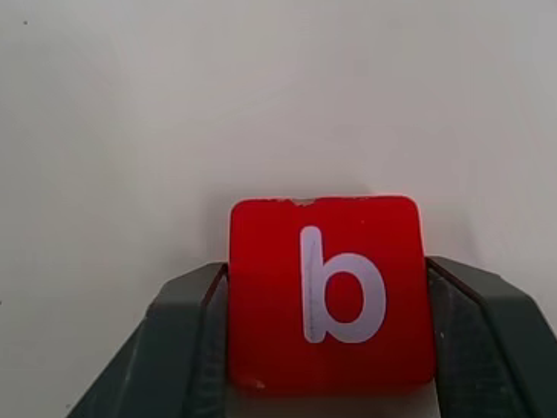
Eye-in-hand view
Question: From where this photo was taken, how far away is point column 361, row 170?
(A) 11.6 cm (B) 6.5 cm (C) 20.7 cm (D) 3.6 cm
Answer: A

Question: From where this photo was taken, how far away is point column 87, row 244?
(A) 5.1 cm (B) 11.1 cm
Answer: B

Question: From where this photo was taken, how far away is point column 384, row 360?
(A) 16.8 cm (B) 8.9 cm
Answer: B

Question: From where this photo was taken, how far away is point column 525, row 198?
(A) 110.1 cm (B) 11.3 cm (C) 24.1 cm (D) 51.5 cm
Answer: B

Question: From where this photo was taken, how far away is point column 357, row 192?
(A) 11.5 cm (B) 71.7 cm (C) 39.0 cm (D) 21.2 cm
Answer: A

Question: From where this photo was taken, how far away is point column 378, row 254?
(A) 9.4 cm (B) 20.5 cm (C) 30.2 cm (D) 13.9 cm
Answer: A

